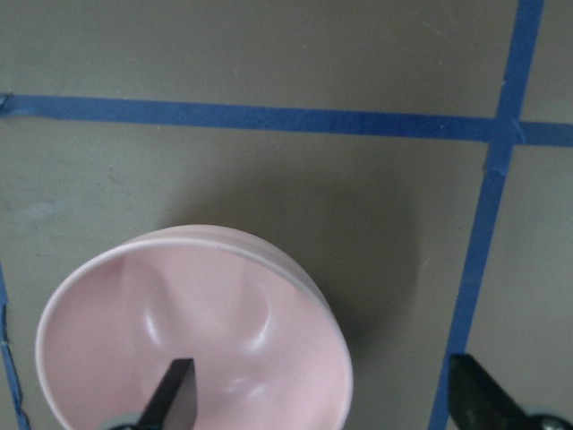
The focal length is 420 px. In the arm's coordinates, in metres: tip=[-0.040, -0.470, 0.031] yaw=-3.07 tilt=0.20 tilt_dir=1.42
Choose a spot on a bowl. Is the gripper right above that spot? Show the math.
Bowl: pixel (196, 331)
Where the gripper would land: (317, 305)
Gap right in the image ≈ -0.061 m
Gap up in the image ≈ -0.013 m
Image right, in the arm's axes = (cos(yaw), sin(yaw)) = (cos(-3.07), sin(-3.07)) = (-0.997, -0.072)
Image up, in the arm's axes = (-sin(yaw), cos(yaw)) = (0.072, -0.997)
Move = gap right × image right + gap up × image up = -0.061 × (-0.997, -0.072) + (-0.013) × (0.072, -0.997) = (0.060, 0.017) m
New position = tip + move = (-0.040, -0.470) + (0.060, 0.017) = (0.020, -0.453) m
Length of the move = √(0.060² + 0.017²) = 0.062 m
Lined up (within 0.02 m)? 0.062 ≥ 0.02, so no
